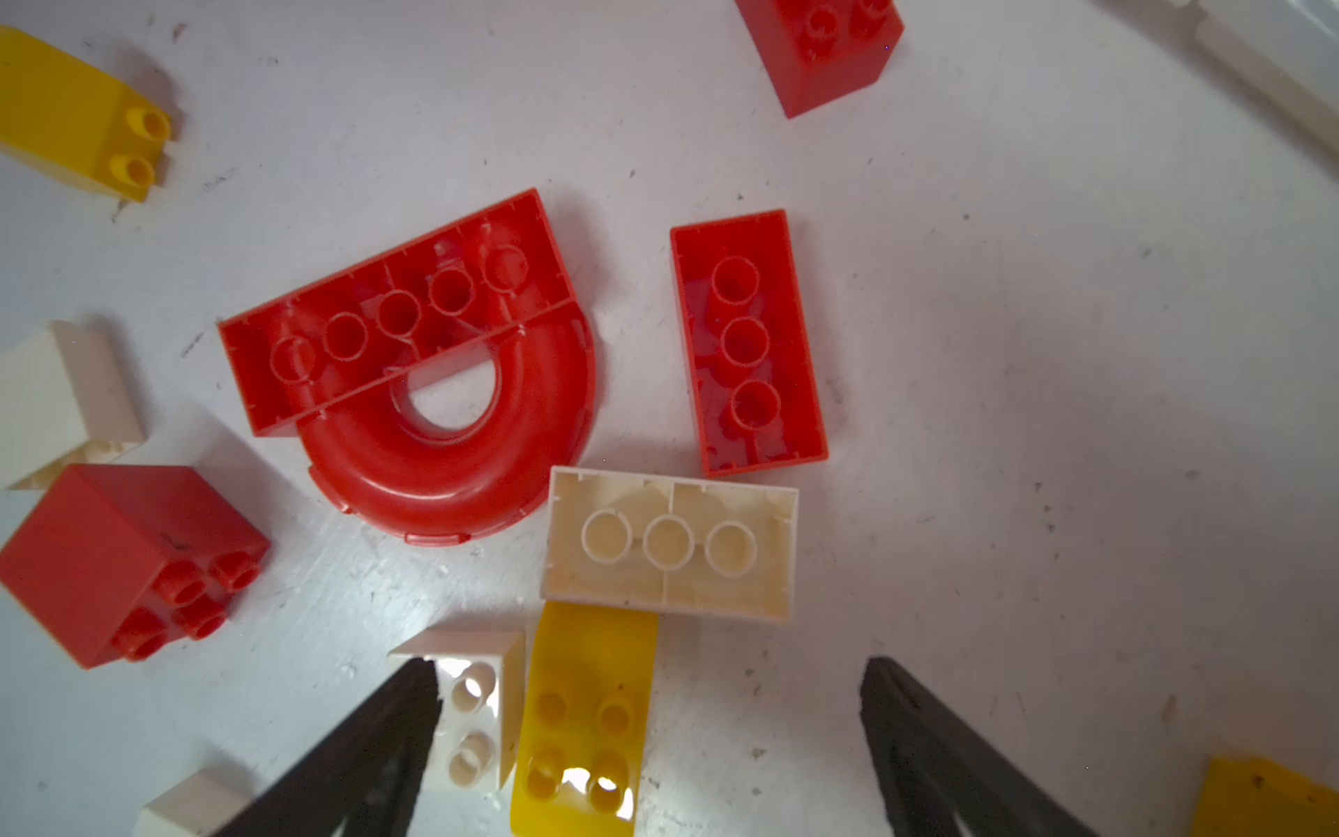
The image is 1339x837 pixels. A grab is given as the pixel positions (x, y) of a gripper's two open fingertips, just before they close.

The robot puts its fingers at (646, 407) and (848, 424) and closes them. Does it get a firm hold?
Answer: Yes

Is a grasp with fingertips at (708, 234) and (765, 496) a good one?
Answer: No

